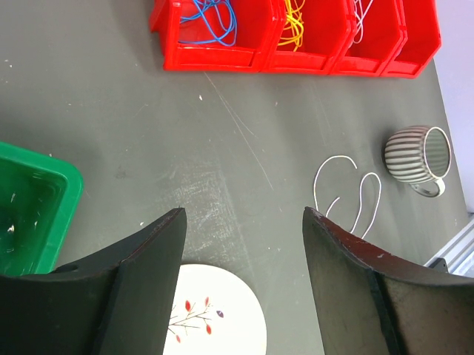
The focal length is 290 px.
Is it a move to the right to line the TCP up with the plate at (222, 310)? no
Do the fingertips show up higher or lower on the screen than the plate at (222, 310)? higher
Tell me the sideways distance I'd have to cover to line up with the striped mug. right 27.7 cm
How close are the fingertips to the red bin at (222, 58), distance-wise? 22.6 cm
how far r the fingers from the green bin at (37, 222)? 20.4 cm
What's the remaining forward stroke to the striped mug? 24.5 cm
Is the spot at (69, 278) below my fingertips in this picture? yes
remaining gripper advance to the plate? 1.6 cm
